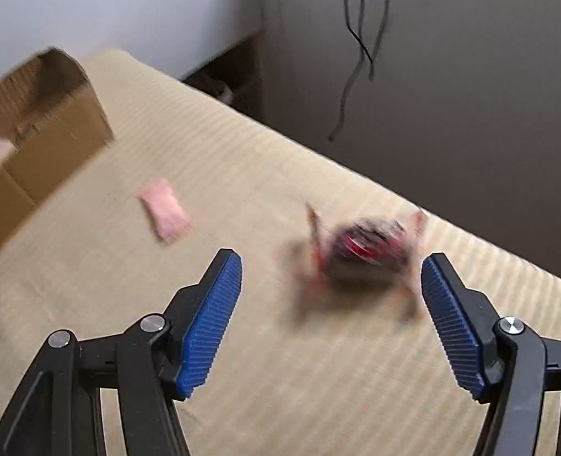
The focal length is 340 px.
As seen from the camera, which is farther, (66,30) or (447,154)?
(447,154)

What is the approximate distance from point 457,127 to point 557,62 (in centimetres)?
20.0

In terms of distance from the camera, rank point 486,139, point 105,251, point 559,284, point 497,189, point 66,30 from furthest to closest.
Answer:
point 497,189, point 486,139, point 66,30, point 105,251, point 559,284

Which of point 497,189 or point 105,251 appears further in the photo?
point 497,189

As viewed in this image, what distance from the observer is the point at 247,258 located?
21.0cm

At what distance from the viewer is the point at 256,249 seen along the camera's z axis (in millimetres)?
213

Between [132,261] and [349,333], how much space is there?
146 millimetres

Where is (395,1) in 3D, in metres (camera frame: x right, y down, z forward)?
(0.155, -0.314, 0.378)

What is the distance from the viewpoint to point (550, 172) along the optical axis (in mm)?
393

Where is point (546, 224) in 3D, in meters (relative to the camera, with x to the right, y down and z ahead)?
(0.457, 0.014, 0.459)

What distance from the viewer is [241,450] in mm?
154

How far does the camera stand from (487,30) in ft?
1.04

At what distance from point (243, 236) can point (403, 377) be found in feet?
0.42

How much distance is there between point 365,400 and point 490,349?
0.376 ft

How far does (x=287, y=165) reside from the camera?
0.24m

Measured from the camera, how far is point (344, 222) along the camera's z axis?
21.6 cm

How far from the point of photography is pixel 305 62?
58.7cm

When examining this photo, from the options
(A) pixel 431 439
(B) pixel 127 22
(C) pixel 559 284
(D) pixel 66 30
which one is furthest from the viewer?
(B) pixel 127 22

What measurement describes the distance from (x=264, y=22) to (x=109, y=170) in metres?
0.49

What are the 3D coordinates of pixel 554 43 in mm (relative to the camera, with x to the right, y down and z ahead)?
(330, -213, 265)

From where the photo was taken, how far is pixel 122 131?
0.28 m

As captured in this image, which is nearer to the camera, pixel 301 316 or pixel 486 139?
pixel 301 316

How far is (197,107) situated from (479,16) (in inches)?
14.30
